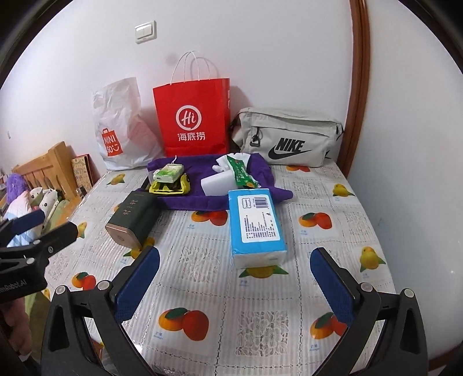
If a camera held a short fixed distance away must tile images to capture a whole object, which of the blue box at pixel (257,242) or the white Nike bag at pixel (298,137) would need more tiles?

the white Nike bag

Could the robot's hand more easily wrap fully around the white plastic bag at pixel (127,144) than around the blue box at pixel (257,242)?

no

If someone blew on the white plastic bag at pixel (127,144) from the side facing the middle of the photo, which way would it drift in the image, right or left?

left

